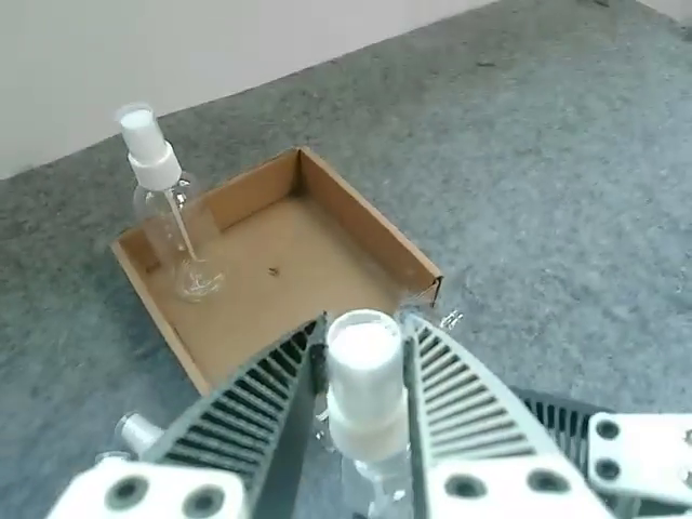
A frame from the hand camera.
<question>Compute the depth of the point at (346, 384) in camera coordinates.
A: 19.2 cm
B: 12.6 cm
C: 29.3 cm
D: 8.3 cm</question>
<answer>B</answer>
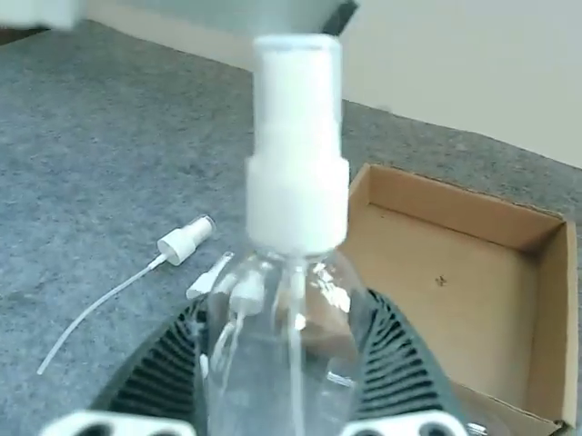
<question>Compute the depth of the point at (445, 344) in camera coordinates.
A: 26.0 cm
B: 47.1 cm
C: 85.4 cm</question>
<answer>A</answer>
